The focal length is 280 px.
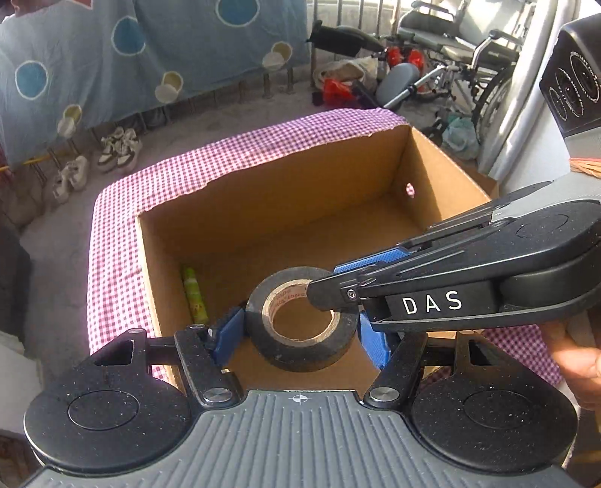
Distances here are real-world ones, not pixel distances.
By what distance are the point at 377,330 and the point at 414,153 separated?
0.244 metres

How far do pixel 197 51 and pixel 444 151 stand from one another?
3.957ft

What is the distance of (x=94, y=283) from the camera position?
0.920 feet

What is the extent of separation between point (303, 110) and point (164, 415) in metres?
1.445

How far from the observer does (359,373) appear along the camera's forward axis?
23.4 cm

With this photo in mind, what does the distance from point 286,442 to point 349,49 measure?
1.162 m

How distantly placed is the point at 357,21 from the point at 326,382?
1682mm

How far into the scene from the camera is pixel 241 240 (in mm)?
293

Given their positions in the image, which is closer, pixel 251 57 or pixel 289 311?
pixel 289 311

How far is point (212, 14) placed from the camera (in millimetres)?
866

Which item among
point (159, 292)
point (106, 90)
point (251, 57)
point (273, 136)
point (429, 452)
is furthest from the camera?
point (251, 57)

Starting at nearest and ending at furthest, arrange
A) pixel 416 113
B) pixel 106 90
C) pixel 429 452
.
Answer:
pixel 429 452
pixel 106 90
pixel 416 113

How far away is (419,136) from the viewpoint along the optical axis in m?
0.264

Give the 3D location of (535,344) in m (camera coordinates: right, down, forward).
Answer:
(0.279, 0.116, 0.235)

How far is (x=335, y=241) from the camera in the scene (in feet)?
1.029

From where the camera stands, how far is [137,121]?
3.707 feet

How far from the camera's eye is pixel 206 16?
0.864 m

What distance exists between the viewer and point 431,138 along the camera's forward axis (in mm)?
1016

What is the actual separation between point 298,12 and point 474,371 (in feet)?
4.878

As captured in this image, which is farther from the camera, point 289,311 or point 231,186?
point 289,311

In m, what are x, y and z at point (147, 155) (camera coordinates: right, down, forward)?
(-0.706, -0.424, 1.106)

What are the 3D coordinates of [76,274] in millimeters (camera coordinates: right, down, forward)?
(-810, 96, 772)

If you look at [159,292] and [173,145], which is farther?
[173,145]
